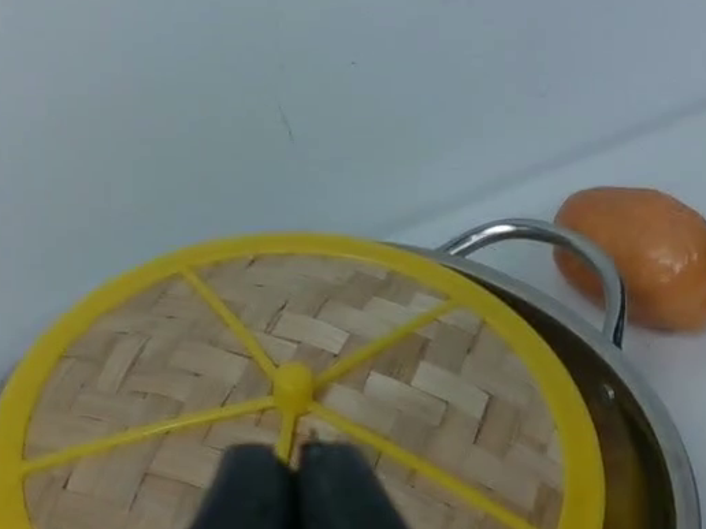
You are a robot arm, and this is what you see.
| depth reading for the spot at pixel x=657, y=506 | 433 mm |
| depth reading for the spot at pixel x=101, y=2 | 503 mm |
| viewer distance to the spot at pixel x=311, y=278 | 476 mm |
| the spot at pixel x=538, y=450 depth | 427 mm |
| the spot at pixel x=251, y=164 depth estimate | 597 mm |
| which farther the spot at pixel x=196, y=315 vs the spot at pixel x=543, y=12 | the spot at pixel x=543, y=12 |
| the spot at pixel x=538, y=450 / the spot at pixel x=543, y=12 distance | 287 mm |
